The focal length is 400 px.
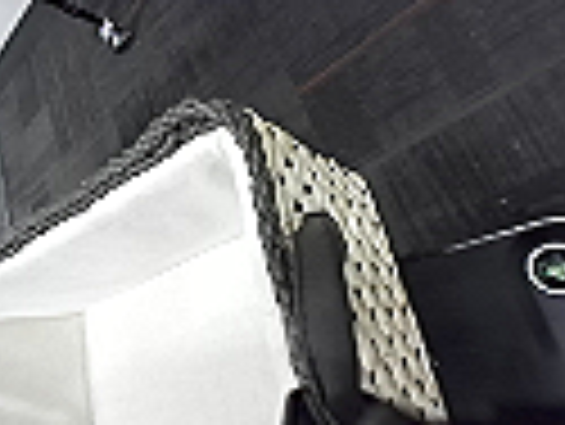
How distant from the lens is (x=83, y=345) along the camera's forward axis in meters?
0.404

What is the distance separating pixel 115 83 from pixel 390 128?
97.8 centimetres

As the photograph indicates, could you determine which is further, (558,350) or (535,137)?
(535,137)

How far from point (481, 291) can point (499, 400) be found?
119 millimetres

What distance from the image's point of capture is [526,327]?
0.439 m

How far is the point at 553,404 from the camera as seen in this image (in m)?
0.416

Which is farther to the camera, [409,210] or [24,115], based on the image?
[24,115]

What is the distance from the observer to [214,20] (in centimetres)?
108.5

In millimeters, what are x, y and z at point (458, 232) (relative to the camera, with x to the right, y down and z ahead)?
(324, 38, 741)

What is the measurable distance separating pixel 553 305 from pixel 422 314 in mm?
138

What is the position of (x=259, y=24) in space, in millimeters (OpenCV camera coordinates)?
(-58, -476, 1002)

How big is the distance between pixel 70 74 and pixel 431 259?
4.997 feet

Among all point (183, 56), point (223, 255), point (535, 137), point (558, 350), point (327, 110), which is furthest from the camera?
point (183, 56)

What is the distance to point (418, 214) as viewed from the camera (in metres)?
0.780

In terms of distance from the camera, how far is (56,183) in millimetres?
1515

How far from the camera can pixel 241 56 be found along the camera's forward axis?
1030 mm

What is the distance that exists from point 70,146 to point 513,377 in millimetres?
1540

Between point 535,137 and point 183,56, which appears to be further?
point 183,56

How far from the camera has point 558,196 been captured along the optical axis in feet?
2.180

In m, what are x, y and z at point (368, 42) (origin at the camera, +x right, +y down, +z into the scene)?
(0.181, -0.359, 0.845)

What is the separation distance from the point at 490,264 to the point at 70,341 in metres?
0.474

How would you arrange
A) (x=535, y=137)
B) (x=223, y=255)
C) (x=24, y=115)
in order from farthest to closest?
(x=24, y=115), (x=535, y=137), (x=223, y=255)

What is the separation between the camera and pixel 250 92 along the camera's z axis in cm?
100.8
